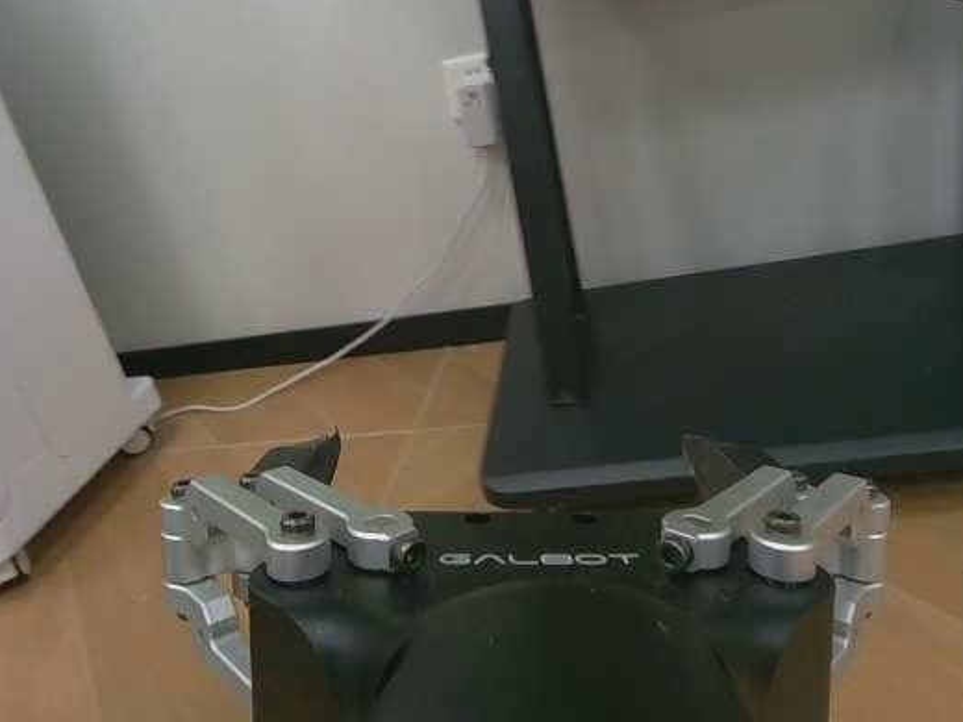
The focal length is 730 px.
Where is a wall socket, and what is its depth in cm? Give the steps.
Position in the image: (469, 74)
Edges: (465, 55), (479, 147)
Size in the image = sqrt((479 - 465)^2 + (147 - 55)^2) = 93 px
Actual size ≈ 12.4 cm
Distance from the camera = focal length * actual size / size in the image = 730 * 12.4 / 93 = 97.3 cm
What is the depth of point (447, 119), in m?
1.02
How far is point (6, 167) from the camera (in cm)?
84.8
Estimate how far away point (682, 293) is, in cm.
95.9
